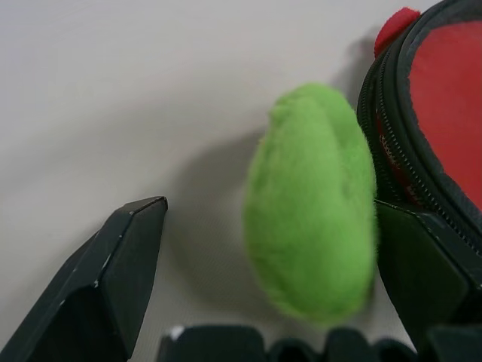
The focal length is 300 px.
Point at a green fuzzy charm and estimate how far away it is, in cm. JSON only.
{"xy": [310, 222], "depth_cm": 6.3}
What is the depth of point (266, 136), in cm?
7.3
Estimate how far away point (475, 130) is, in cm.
11.2
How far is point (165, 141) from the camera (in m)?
0.11
